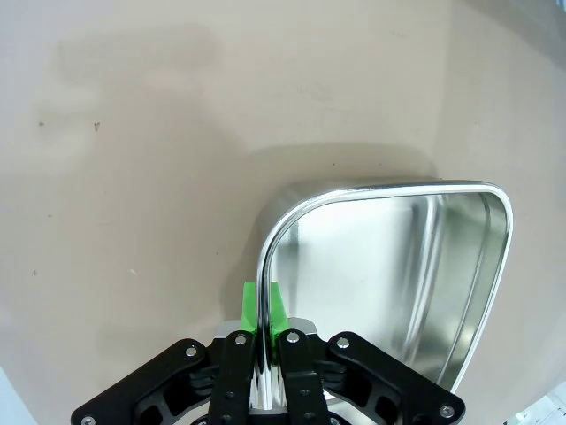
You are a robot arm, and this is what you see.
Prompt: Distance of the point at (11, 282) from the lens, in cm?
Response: Close to 14.4 centimetres.

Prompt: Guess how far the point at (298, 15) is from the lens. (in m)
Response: It's 0.129 metres away.

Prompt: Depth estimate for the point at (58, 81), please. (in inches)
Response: 4.6 inches, roughly.

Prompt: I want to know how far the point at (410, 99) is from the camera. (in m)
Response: Estimated at 0.153 metres.

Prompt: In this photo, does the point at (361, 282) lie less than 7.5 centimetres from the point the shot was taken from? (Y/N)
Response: N

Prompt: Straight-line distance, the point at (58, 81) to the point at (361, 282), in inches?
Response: Straight line: 7.7 inches.

